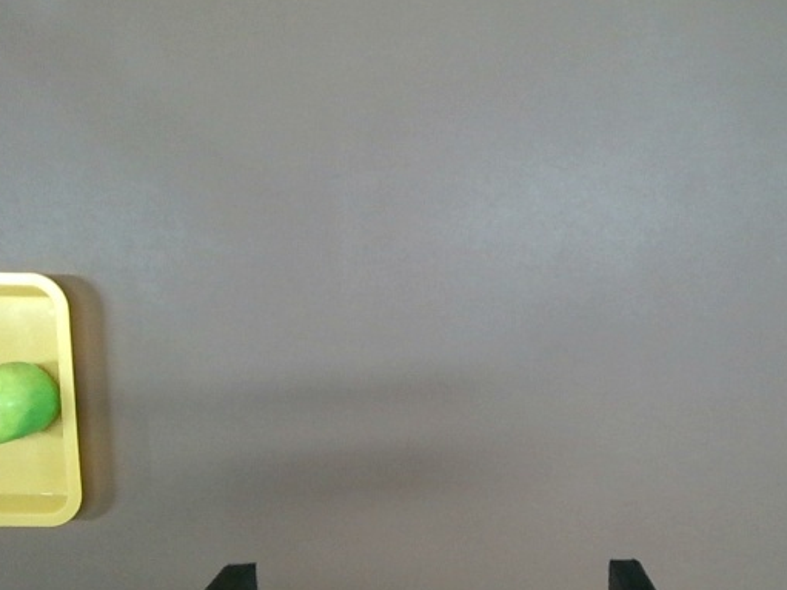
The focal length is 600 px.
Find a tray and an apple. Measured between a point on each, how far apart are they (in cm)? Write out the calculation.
Tray: pixel (71, 399), depth: about 60.0 cm
Apple: pixel (16, 402), depth: about 56.4 cm
Difference across the image: about 2.9 cm
Depth difference = 60.0 - 56.4 = 3.6 cm
Straight-line distance = sqrt(difference across the image^2 + depth difference^2) = sqrt(2.9^2 + 3.6^2) = 4.6 cm
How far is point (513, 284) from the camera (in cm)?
60.9
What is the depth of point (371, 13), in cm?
57.9
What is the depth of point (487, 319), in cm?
61.4
